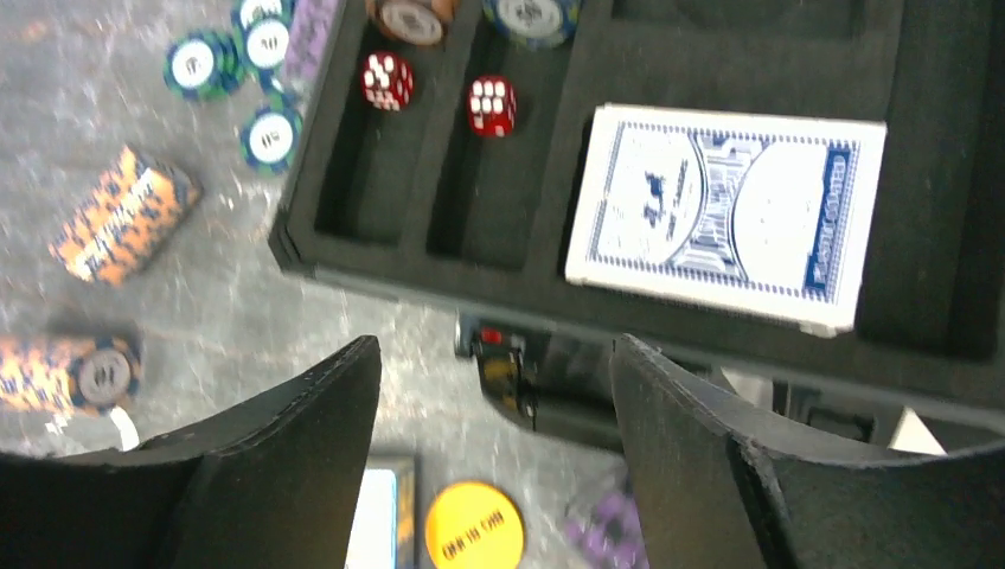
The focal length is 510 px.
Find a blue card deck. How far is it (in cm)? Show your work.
Location: (723, 210)
Endpoints: (582, 182), (868, 232)
Size in the image = √((868 - 582)² + (232 - 182)²) = 290 px
Actual size ≈ 9.2 cm
Depth = focal length · actual size / size in the image = 510 · 9.2 / 290 = 16.2 cm
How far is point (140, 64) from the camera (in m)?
0.31
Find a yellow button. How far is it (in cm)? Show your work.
Location: (472, 520)
Endpoints: (426, 525), (522, 525)
Size in the image = 522 - 426 = 96 px
Actual size ≈ 4.7 cm
Depth = focal length · actual size / size in the image = 510 · 4.7 / 96 = 25.0 cm
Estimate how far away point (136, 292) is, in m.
0.29
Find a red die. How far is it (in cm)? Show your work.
Location: (490, 94)
Endpoints: (491, 76), (491, 135)
Size in the image = 135 - 76 = 59 px
Actual size ≈ 2.4 cm
Depth = focal length · actual size / size in the image = 510 · 2.4 / 59 = 20.7 cm
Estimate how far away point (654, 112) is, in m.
0.18
